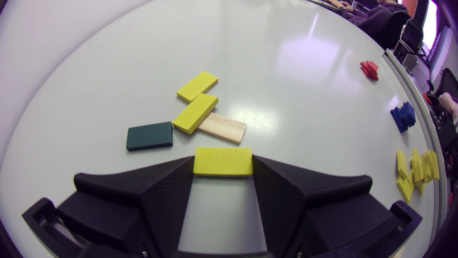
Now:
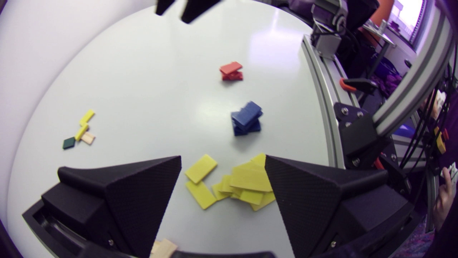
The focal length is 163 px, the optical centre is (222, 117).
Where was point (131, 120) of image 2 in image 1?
[312, 102]
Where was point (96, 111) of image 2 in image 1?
[218, 78]
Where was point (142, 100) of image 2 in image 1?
[309, 77]
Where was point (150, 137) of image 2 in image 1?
[352, 130]
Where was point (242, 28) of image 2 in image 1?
[337, 29]
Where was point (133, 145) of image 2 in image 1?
[338, 142]
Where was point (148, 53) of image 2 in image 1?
[263, 24]
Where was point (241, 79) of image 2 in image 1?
[377, 79]
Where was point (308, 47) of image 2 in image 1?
[396, 61]
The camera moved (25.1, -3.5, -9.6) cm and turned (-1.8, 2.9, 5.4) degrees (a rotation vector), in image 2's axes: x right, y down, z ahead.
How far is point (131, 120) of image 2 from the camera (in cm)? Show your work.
Same point in image 1: (312, 102)
Lens distortion: too large to triangulate
Depth ~ 25.9 cm
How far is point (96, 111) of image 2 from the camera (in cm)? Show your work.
Same point in image 1: (218, 78)
Lens distortion: too large to triangulate
Depth ~ 27.2 cm
